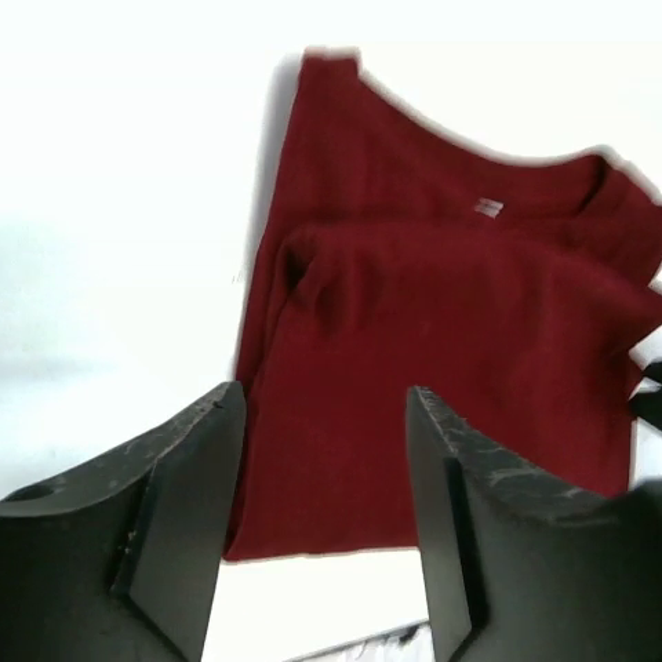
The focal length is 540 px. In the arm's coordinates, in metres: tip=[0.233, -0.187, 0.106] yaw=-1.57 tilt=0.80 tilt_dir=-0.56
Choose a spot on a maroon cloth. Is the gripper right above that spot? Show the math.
Maroon cloth: at (395, 286)
Where the gripper would land: (230, 327)
Error right in the image ≈ 0.073 m
Error up in the image ≈ 0.015 m
Image right, in the arm's axes = (cos(yaw), sin(yaw)) = (cos(-1.57), sin(-1.57)) = (0.001, -1.000)
Image up, in the arm's axes = (-sin(yaw), cos(yaw)) = (1.000, 0.001)
Move = error right * image right + error up * image up = 0.073 * (0.001, -1.000) + 0.015 * (1.000, 0.001) = (0.015, -0.073) m
Target = tip + move = (0.233, -0.187) + (0.015, -0.073) = (0.248, -0.260) m
Distance to move = sqrt(0.015^2 + (-0.073)^2) = 0.075 m
Lined up (within 0.02 m)? 0.075 >= 0.02, so no
